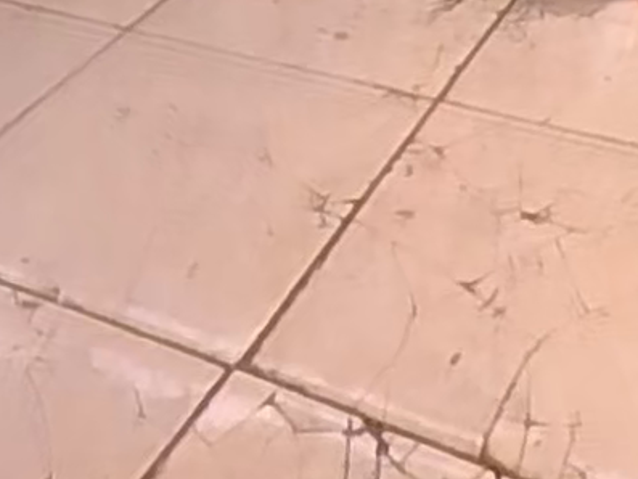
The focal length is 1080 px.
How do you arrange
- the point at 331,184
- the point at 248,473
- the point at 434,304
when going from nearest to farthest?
the point at 248,473
the point at 434,304
the point at 331,184

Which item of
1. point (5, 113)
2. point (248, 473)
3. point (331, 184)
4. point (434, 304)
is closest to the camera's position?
point (248, 473)

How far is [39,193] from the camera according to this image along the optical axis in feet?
3.269

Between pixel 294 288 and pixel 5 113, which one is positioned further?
pixel 5 113

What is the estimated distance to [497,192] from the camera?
37.86 inches

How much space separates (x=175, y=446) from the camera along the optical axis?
0.778 metres

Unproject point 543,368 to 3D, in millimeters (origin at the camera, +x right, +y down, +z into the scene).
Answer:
(169, 97, 822)

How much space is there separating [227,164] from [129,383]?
253 mm

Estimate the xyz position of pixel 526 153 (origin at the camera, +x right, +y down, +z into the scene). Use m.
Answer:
(0.192, -0.080, 0.995)

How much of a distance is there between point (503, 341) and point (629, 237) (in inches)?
6.46

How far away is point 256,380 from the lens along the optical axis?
82.6 centimetres

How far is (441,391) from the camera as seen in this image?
2.674 feet

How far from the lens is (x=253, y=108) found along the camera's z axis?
105.0 cm

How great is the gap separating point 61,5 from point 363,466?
67.3cm

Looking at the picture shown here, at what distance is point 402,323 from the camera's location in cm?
85.7

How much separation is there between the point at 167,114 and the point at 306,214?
19.5 cm

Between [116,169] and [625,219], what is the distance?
18.27 inches

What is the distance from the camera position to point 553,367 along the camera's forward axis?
82.2cm

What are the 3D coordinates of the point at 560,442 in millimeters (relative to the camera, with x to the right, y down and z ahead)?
(170, 142, 775)

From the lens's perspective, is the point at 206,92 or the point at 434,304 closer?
the point at 434,304

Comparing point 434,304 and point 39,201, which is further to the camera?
point 39,201

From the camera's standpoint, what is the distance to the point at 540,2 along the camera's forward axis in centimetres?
117.2

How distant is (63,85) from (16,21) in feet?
0.475
